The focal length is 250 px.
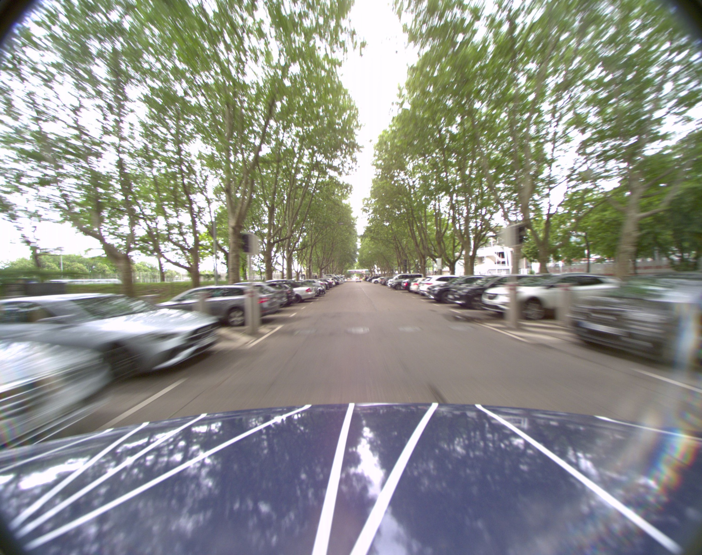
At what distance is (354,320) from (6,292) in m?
15.7

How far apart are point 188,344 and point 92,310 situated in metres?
1.86

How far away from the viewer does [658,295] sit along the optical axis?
4325mm

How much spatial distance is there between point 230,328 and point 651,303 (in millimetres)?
10065

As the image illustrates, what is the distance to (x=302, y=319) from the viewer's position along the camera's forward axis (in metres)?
10.0

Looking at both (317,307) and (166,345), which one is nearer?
(166,345)

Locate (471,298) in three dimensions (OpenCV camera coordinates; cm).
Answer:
(525, 81, 1090)

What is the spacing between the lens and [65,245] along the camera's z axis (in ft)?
76.6

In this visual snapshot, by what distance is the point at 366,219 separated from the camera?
45474mm

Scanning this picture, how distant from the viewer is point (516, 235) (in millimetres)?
6891

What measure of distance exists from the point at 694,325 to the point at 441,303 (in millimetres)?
8306

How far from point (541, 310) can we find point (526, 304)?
521mm

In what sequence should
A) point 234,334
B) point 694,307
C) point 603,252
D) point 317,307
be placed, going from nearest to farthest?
point 694,307, point 234,334, point 317,307, point 603,252

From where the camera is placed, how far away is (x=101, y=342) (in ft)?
12.8

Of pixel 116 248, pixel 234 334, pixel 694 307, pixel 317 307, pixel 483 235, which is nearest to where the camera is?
pixel 694 307

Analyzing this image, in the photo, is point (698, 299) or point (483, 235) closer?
point (698, 299)

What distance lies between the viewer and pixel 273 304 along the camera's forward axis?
9.24 m

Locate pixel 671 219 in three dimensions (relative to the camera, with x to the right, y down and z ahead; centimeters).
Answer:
(3731, -713, 2882)

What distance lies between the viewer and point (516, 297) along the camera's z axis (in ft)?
22.9

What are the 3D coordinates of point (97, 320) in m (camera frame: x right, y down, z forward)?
(-5.66, 0.89, 5.48)

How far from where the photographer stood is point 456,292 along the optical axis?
11357mm

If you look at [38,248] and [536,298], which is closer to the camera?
[536,298]

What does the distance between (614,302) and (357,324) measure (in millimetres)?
6464
